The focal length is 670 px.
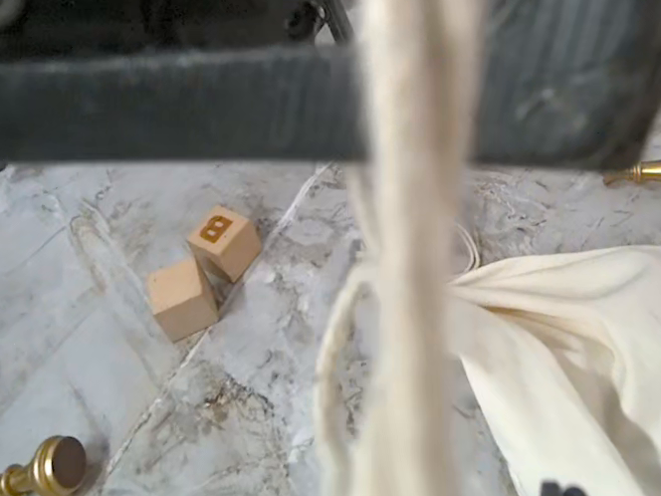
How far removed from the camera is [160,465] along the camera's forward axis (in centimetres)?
40.0

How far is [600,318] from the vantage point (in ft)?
0.92

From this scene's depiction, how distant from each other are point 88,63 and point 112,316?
1.375ft

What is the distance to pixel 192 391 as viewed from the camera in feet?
1.38

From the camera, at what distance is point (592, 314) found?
0.928 feet

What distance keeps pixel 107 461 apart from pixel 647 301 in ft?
0.97

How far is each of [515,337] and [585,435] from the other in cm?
4.5

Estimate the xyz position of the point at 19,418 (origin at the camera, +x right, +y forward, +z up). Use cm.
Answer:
(-16.9, 43.9, -8.5)

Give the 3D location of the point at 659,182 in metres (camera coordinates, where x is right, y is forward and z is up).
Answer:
(0.223, 0.418, 0.040)

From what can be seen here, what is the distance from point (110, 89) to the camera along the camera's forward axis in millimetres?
65

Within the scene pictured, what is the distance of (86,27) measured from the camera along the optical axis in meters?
0.07

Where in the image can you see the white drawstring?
[417, 168]

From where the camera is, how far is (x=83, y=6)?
0.07 m

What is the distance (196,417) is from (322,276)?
0.10 meters

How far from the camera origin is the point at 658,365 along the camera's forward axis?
26.7 cm
